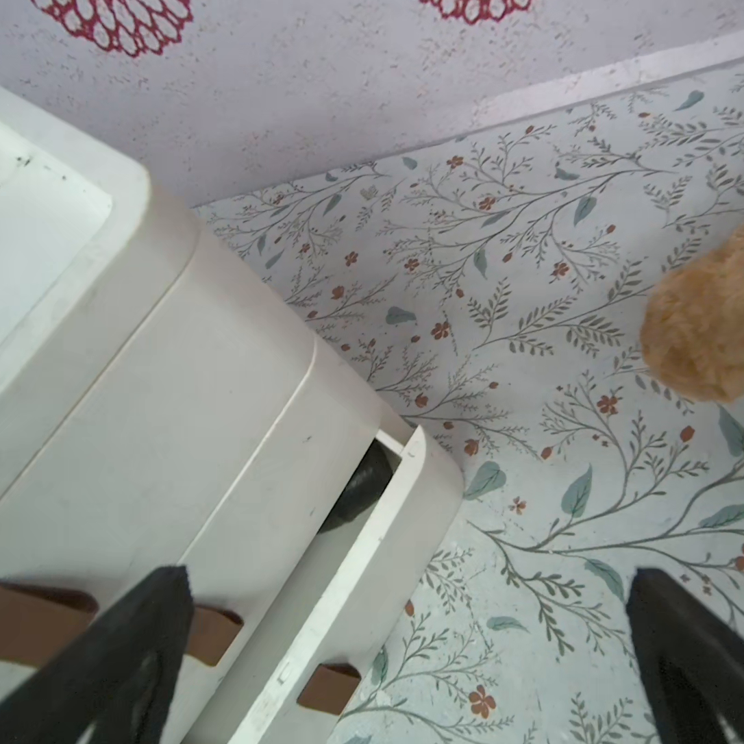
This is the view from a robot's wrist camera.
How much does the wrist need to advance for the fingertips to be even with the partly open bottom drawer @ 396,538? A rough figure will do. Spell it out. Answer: one hundred twenty millimetres
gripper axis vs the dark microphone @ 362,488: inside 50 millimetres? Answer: no
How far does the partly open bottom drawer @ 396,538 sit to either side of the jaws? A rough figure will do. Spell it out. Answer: nine millimetres left
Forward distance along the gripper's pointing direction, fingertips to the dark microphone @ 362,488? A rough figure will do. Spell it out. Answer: one hundred forty-six millimetres
